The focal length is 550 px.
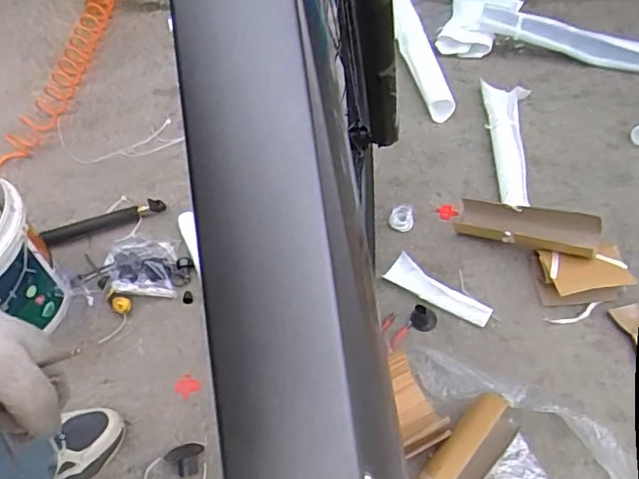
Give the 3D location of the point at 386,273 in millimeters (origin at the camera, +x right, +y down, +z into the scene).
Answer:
(125, 65, 1033)

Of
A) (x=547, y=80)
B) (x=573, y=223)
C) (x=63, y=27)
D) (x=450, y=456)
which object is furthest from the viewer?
(x=63, y=27)

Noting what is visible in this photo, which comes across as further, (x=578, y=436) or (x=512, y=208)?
(x=512, y=208)

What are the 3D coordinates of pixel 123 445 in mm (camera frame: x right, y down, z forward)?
(-317, 333, 894)

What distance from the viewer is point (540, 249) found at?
99.3 cm

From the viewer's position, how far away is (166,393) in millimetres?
948

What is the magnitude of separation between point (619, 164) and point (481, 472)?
75.7cm

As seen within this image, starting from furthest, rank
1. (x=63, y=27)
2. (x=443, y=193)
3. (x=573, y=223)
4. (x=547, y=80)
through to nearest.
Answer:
1. (x=63, y=27)
2. (x=547, y=80)
3. (x=443, y=193)
4. (x=573, y=223)

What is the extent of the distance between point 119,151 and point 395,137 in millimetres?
824

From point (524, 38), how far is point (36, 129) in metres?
1.242

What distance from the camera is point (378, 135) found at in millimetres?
742

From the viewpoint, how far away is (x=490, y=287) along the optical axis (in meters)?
1.024

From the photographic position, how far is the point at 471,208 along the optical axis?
108.9cm

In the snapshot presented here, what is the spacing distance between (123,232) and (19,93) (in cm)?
62.5

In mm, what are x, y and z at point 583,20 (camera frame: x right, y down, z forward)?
(697, -579, 1459)

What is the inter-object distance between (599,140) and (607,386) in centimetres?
58.2

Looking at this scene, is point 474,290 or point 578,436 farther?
point 474,290

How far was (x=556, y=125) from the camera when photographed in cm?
125.5

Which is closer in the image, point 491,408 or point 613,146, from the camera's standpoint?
point 491,408

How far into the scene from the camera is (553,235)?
0.994 metres

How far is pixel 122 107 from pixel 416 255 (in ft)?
2.882

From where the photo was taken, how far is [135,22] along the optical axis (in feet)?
5.422

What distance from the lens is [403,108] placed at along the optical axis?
51.97 inches
